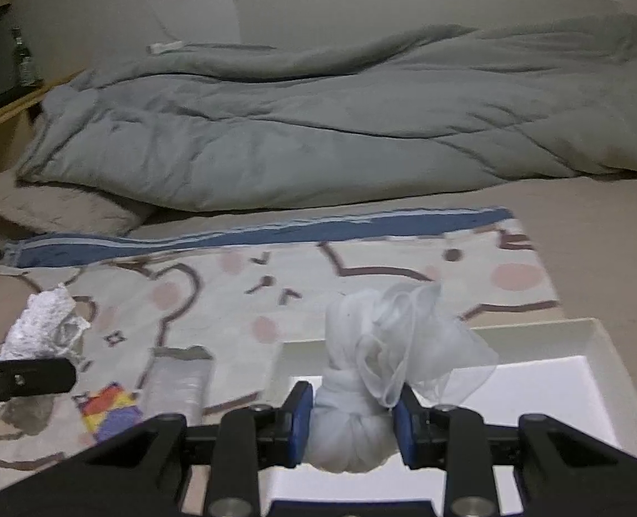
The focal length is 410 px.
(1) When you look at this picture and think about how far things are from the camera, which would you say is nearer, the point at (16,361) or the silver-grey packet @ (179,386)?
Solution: the point at (16,361)
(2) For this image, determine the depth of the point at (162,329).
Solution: 51.3 centimeters
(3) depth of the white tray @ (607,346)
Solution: 30.9 centimeters
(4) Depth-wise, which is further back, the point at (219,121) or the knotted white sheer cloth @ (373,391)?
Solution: the point at (219,121)
